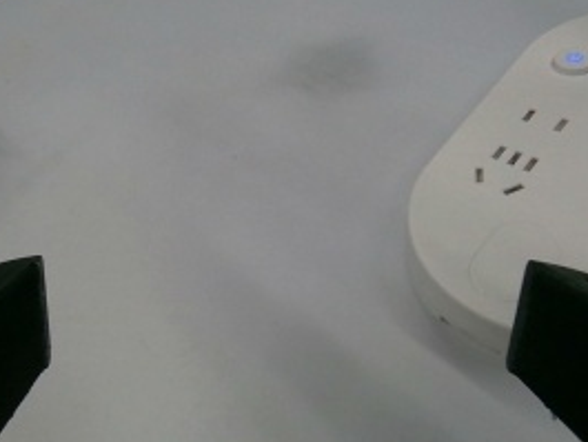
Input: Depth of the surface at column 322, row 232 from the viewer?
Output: approximately 237 millimetres
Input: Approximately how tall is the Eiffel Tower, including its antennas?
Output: About 330 metres
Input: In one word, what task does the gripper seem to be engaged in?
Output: Reaching
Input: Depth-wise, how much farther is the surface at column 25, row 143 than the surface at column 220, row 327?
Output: approximately 106 millimetres
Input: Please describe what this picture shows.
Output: The picture shows a white power strip with socket slots and a blue-lit button at the right of a plain pale grey surface, with two dark gripper fingers at the lower edges.
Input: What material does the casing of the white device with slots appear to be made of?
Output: Plastic
